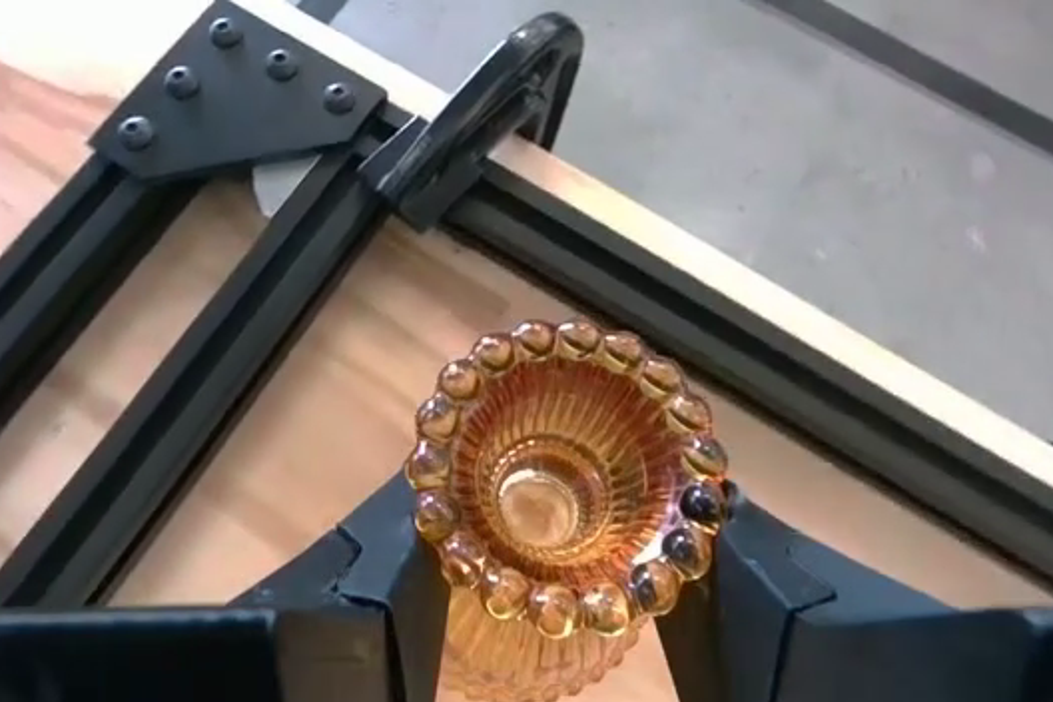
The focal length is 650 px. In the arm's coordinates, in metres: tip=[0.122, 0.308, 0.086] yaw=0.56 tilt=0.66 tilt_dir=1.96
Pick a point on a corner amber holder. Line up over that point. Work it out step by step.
Corner amber holder: at (567, 465)
Spot straight below the gripper: (545, 478)
Gap right in the picture ≈ -0.001 m
Gap up in the picture ≈ -0.001 m
Picture right, in the arm's axes = (cos(yaw), sin(yaw)) = (cos(0.56), sin(0.56)) = (0.847, 0.531)
Picture up, in the arm's axes = (-sin(yaw), cos(yaw)) = (-0.531, 0.847)
Move = gap right × picture right + gap up × picture up = -0.001 × (0.847, 0.531) + (-0.001) × (-0.531, 0.847) = (0.000, -0.001) m
New position = tip + move = (0.122, 0.308) + (0.000, -0.001) = (0.122, 0.307) m
Distance to move = √(0.000² + (-0.001)²) = 0.001 m
Lined up before moving (within 0.02 m)? 0.001 < 0.02, so yes
